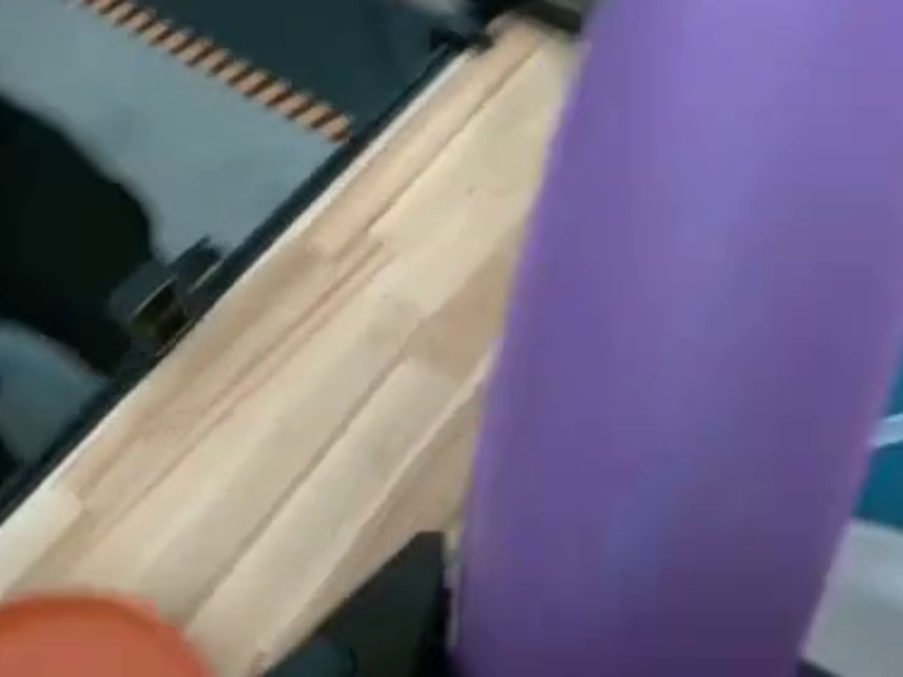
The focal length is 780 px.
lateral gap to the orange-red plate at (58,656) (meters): 0.220 to the left
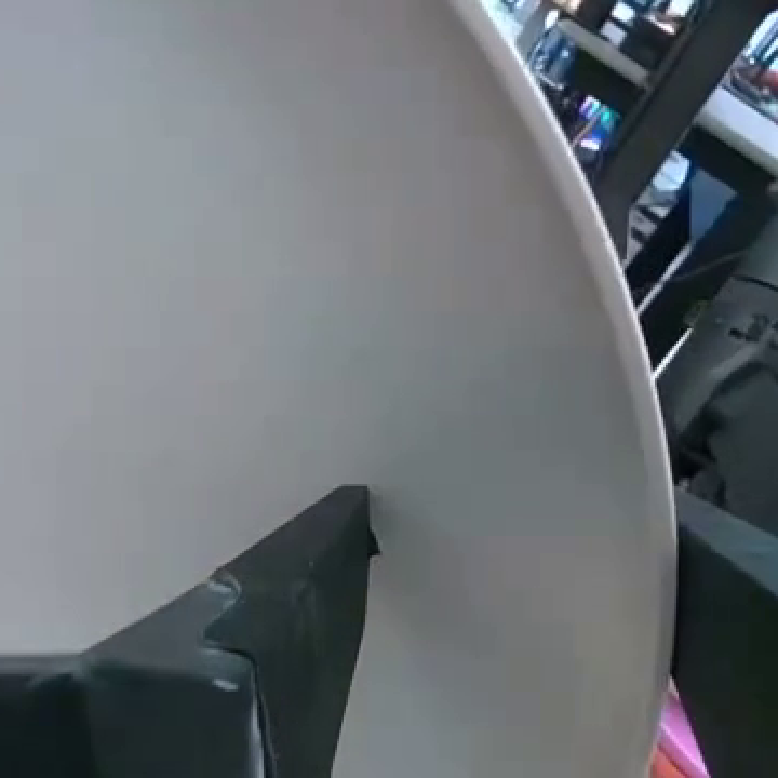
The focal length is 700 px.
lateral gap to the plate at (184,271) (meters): 0.049 to the left
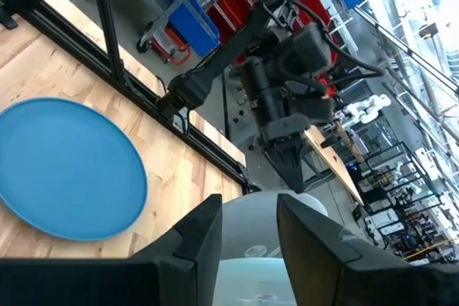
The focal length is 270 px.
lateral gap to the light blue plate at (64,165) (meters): 0.274 to the left
